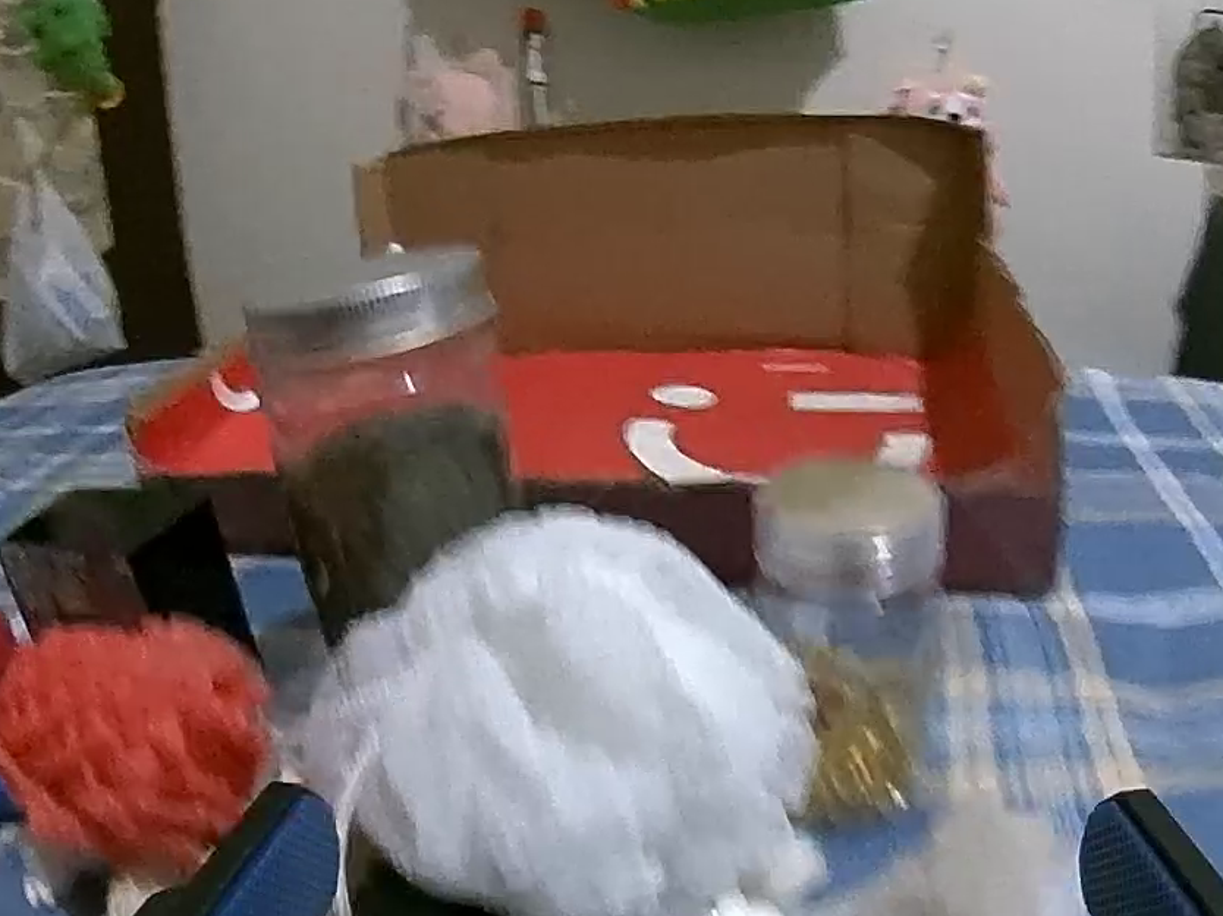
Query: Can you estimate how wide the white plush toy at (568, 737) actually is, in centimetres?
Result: about 7.1 cm
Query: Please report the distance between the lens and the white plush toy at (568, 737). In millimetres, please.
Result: about 139 mm
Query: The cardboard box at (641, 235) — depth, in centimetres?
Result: about 50.5 cm
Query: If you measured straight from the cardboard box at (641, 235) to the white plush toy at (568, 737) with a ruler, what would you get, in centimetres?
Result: about 42.1 cm
